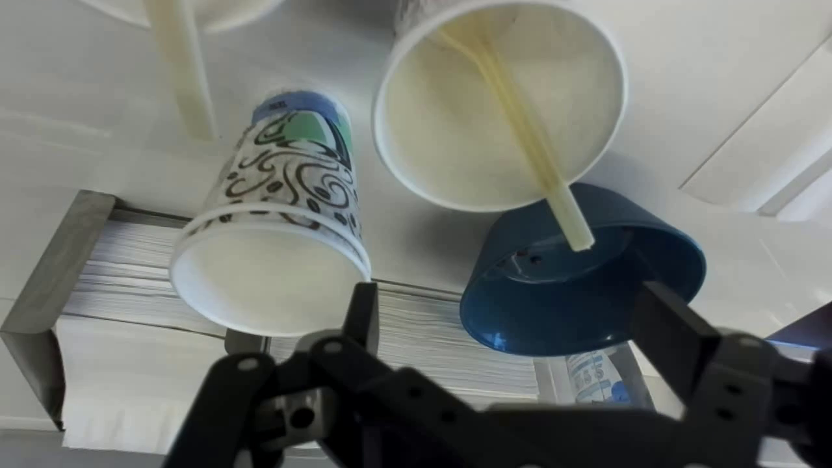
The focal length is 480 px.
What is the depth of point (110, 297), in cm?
30.1
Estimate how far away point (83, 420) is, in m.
0.356
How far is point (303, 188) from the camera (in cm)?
20.8
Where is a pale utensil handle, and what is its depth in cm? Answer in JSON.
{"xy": [203, 124], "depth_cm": 16.0}
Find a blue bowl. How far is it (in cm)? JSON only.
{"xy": [547, 304], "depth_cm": 42.3}
